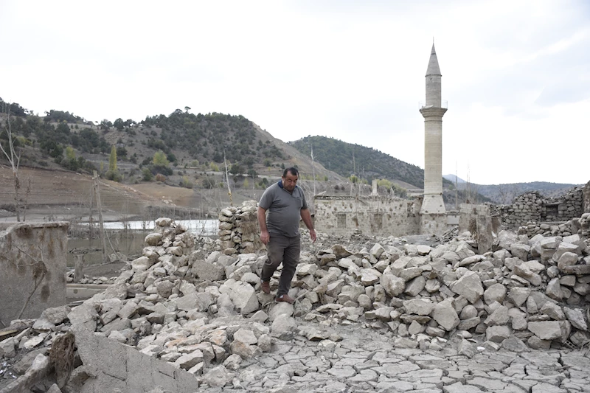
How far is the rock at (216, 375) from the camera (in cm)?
382.8
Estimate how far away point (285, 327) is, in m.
4.930
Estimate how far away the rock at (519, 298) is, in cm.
491.4
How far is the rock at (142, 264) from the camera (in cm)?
727.7
